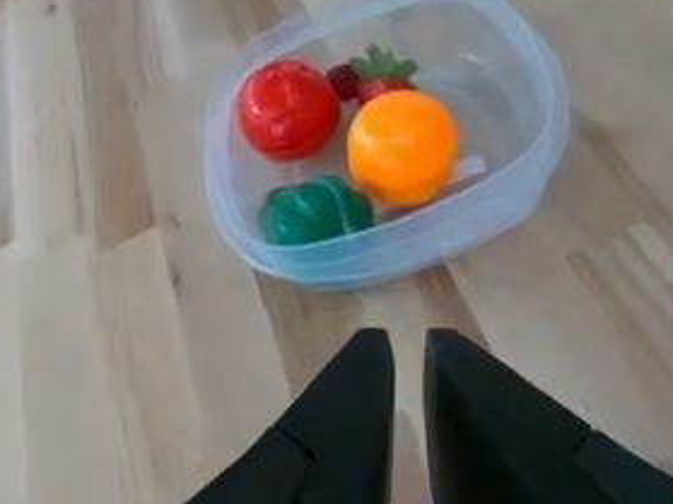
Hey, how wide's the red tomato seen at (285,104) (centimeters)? 5.0 centimetres
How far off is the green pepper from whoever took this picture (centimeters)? 35.6 centimetres
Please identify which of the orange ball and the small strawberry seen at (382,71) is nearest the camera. the orange ball
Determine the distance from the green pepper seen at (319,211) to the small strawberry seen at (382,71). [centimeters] 10.5 centimetres
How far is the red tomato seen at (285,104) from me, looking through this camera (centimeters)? 39.9 centimetres
